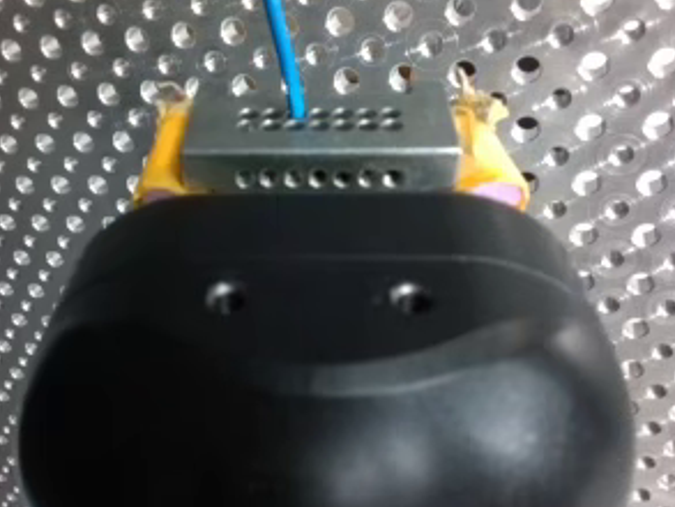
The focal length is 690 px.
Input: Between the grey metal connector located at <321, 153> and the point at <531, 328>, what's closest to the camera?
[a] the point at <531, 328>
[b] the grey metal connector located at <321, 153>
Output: a
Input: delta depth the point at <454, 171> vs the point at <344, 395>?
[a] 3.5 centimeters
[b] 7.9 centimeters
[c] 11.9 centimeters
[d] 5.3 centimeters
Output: d
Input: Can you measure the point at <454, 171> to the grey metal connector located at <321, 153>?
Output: 2.3 centimeters
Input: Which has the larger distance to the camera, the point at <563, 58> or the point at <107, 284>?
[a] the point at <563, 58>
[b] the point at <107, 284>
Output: a
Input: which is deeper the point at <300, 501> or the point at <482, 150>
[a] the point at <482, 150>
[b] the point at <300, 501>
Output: a
